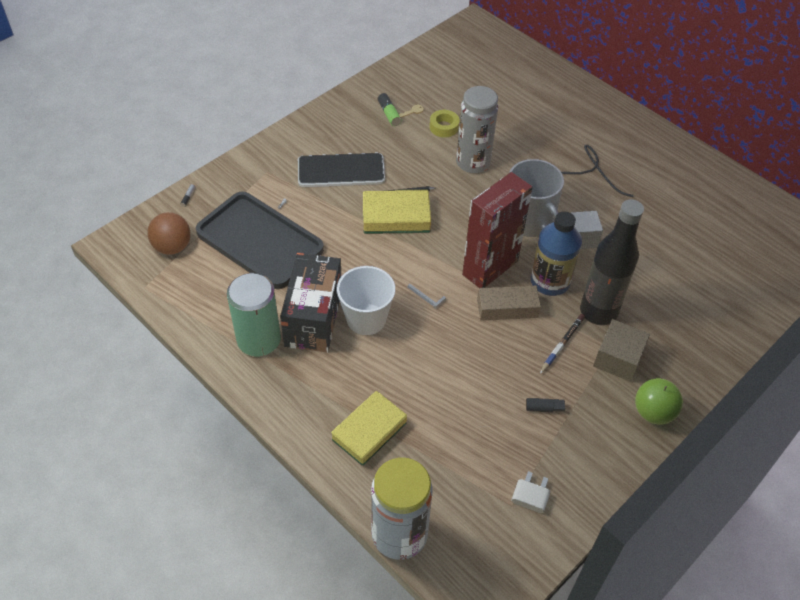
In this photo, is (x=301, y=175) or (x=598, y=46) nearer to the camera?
(x=301, y=175)

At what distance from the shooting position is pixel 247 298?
4.162ft

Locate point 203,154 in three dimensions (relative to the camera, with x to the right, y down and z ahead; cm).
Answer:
(-60.6, -44.9, 283.6)

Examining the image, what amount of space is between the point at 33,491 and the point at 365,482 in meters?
1.235

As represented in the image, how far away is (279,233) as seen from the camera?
4.918ft

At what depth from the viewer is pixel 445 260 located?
4.845ft

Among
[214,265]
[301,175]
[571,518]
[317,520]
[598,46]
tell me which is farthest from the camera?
[317,520]

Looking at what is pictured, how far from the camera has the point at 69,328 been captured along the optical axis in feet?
7.975

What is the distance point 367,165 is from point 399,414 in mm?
506

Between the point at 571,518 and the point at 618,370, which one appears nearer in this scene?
the point at 571,518

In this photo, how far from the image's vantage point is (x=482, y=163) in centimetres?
157.4

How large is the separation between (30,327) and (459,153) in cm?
141.4

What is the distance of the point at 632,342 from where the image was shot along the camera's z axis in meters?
1.333

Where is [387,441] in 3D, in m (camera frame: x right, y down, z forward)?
(-0.017, 0.196, 1.273)

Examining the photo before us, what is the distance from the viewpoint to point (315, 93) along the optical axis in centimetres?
301.9

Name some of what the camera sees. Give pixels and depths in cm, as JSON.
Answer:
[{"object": "tray", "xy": [257, 237], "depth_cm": 149.3}]

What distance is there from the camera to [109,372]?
235.1cm

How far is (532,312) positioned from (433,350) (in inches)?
6.45
